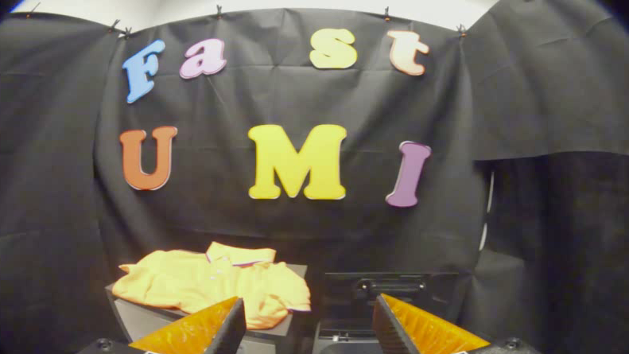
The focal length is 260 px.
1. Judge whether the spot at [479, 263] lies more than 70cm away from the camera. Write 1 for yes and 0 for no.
1
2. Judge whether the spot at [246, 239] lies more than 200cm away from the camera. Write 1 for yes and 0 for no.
0
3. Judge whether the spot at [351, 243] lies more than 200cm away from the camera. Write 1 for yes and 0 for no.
0
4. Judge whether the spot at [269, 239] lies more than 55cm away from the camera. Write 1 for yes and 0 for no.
1
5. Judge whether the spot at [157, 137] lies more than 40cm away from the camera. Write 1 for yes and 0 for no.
1
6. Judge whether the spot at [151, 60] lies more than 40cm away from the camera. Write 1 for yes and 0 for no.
1
